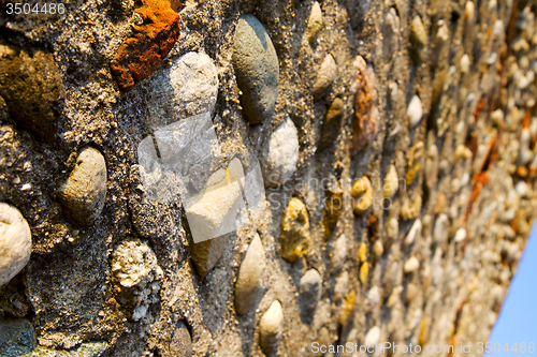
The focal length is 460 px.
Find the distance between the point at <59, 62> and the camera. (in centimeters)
33.7cm.
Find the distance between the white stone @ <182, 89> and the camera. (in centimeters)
40.8cm.
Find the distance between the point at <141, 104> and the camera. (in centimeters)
39.2cm.
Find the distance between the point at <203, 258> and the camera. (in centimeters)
46.2cm.
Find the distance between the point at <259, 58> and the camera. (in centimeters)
46.9cm.
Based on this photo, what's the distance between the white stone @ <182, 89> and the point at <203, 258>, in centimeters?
Approximately 16.9cm.
